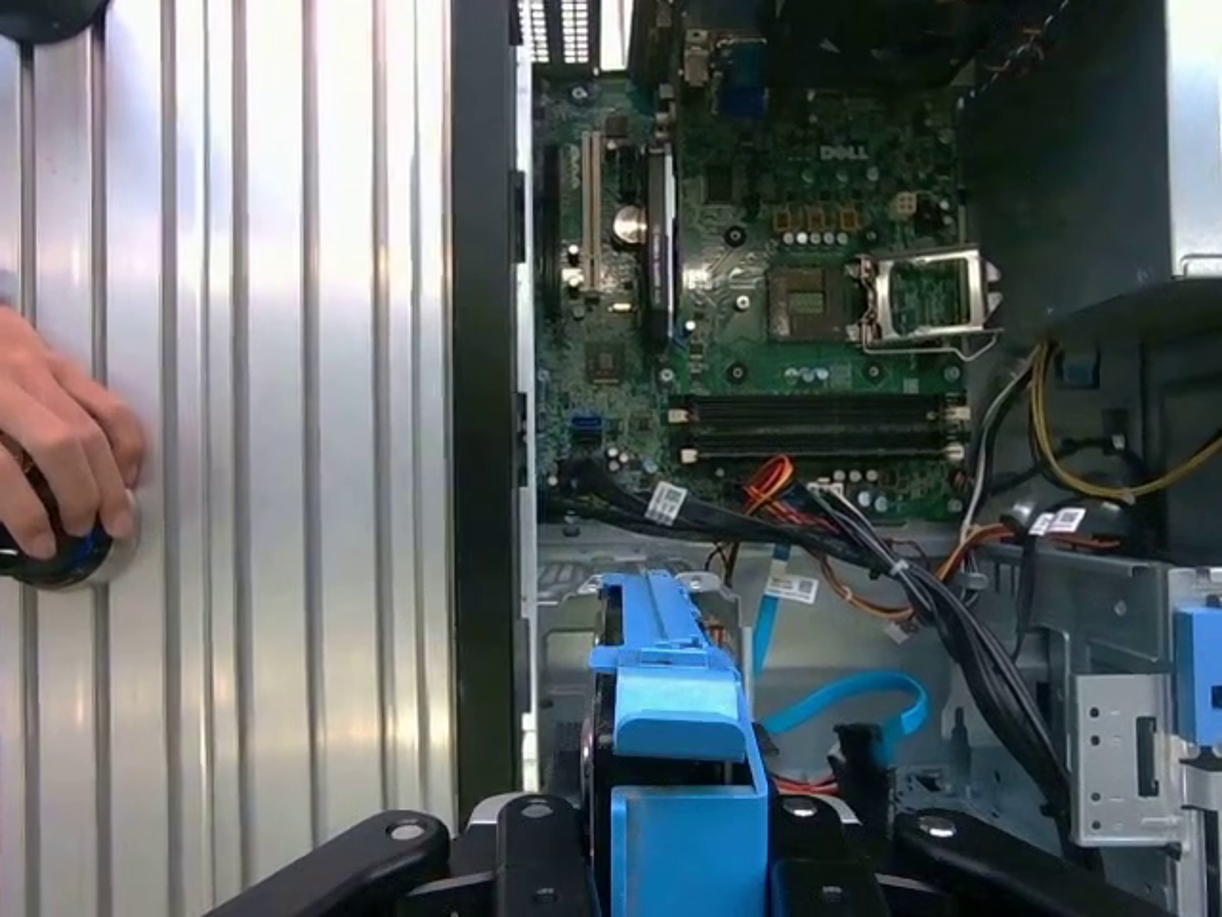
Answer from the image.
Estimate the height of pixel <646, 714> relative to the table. 31.5 cm
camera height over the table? 42.5 cm
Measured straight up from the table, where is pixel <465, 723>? 17.5 cm
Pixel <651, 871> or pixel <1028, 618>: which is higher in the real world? Pixel <651, 871>
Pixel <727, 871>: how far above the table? 32.2 cm
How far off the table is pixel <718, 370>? 1.6 cm
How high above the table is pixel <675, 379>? 1.6 cm
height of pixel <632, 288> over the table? 1.7 cm
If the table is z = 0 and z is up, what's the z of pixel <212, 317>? 0.0 cm
